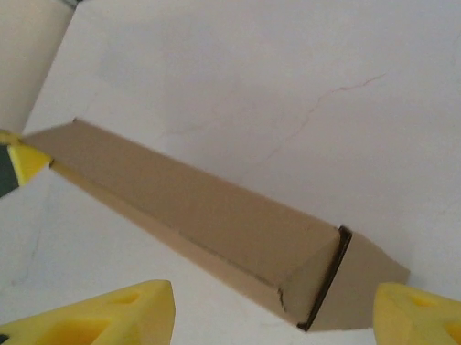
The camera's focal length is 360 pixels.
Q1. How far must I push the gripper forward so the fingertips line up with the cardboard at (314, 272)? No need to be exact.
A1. about 6 cm

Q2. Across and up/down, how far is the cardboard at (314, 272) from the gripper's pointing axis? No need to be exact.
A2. right 2 cm and down 4 cm

